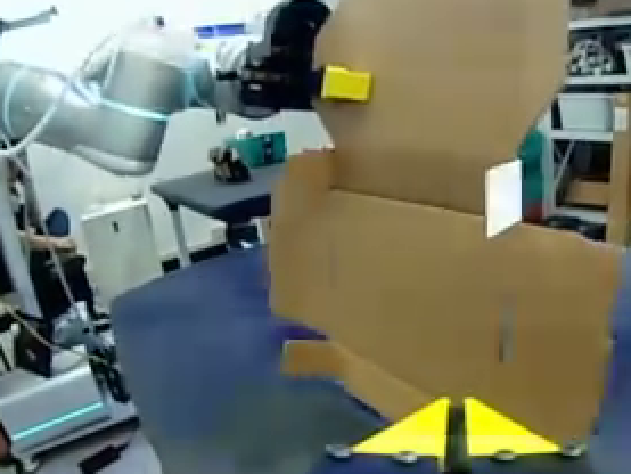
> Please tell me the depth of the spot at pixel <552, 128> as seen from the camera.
The camera is 2797 millimeters from the spot at pixel <552, 128>.
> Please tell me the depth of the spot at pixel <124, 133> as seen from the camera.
The camera is 536 millimeters from the spot at pixel <124, 133>.
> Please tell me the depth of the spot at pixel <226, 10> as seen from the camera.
The camera is 3187 millimeters from the spot at pixel <226, 10>.
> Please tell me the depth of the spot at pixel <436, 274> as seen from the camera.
The camera is 314 millimeters from the spot at pixel <436, 274>.
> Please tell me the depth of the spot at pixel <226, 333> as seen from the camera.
The camera is 602 millimeters from the spot at pixel <226, 333>.
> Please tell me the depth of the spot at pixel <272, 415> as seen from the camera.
The camera is 417 millimeters from the spot at pixel <272, 415>.
